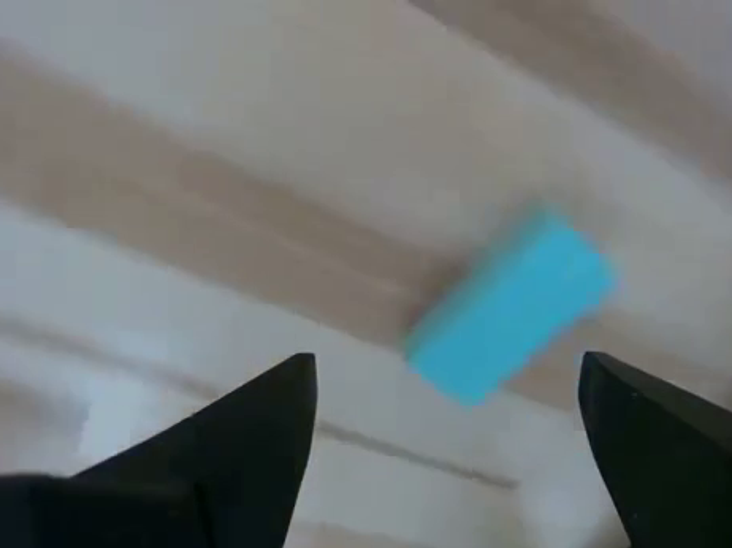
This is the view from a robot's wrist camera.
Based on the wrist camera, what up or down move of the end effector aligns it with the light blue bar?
You need 3 mm up.
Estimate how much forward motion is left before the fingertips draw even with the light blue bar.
That'd be 31 mm.
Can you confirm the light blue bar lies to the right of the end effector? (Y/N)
Y
